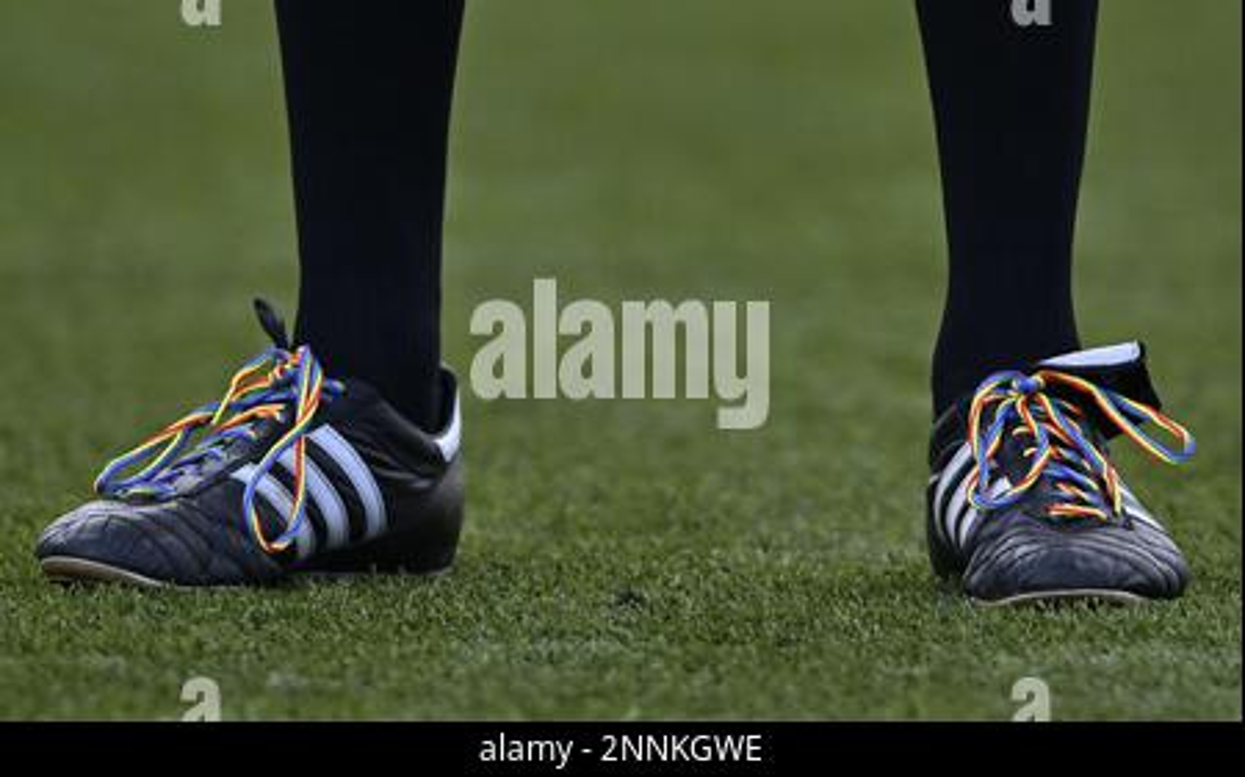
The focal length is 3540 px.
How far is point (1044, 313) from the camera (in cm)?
226.5
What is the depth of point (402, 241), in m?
2.30
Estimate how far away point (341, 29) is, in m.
2.28
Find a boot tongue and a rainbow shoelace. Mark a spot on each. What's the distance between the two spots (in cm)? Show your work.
Boot tongue: at (1108, 377), depth ≈ 226.3 cm
Rainbow shoelace: at (233, 424), depth ≈ 229.3 cm
Difference in the image plane ≈ 56.3 cm
Depth difference = 229.3 - 226.3 = 3.0 cm
Straight-line distance = sqrt(difference in the image plane^2 + depth difference^2) = sqrt(56.3^2 + 3.0^2) = 56.4 cm
